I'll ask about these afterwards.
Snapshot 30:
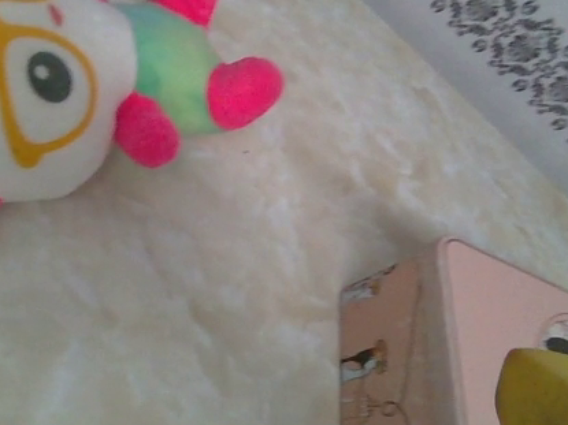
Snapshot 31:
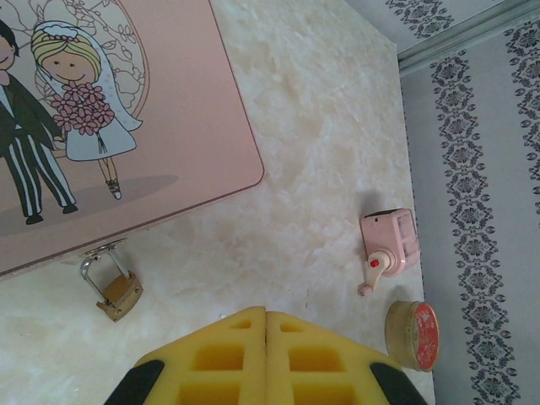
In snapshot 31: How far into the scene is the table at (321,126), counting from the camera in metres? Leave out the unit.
0.454
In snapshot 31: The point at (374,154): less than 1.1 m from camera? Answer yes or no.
Yes
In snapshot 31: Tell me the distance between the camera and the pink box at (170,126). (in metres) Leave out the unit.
0.197
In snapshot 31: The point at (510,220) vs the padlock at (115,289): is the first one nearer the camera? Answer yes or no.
No
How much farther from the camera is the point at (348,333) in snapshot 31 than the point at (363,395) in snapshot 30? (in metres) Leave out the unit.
0.115
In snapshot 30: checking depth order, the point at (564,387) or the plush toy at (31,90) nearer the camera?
point at (564,387)
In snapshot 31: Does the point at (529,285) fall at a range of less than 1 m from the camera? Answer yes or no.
Yes
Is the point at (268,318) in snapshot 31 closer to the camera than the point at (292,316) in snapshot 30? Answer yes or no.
Yes
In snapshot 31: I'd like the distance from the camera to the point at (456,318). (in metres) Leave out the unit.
0.614
